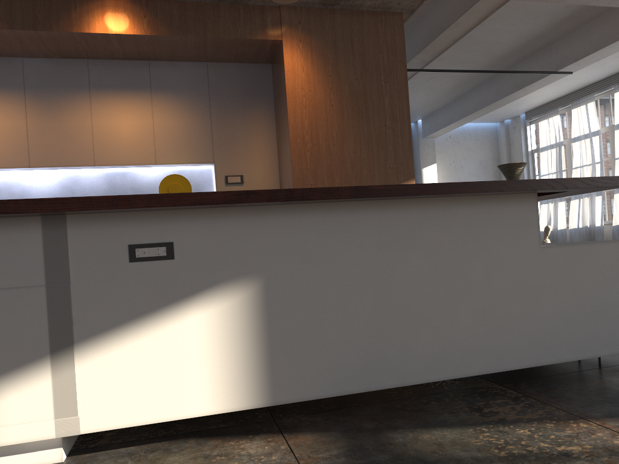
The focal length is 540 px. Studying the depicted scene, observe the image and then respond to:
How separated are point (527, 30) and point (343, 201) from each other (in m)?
7.73

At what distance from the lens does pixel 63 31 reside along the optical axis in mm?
3914

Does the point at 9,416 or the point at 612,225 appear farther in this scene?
the point at 612,225

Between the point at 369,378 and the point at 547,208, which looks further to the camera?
the point at 547,208

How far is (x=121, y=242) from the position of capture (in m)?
2.00

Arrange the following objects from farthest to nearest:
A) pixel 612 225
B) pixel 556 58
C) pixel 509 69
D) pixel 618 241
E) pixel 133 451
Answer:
pixel 612 225 > pixel 509 69 > pixel 556 58 > pixel 618 241 > pixel 133 451

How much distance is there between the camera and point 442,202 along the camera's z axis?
237cm

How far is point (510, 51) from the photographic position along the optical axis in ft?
31.0

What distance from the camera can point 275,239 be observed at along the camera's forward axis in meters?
2.16

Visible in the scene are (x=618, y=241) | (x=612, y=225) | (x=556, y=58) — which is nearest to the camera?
(x=618, y=241)

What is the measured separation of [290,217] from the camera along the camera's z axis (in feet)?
7.15

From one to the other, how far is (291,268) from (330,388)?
523 millimetres

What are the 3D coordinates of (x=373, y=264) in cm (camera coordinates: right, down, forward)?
(17, 9, 227)

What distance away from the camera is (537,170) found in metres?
14.4

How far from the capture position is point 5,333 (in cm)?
189

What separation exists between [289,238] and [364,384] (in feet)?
2.26

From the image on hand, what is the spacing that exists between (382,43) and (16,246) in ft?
11.6

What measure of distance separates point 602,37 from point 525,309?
24.2 ft

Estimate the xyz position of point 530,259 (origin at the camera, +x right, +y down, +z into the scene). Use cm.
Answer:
(92, 7, 248)

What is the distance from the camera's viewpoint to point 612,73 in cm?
1124

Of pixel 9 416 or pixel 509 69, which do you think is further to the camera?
pixel 509 69

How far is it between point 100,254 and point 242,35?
285 centimetres

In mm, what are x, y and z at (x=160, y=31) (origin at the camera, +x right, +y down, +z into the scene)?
(-1316, -1623, 4096)
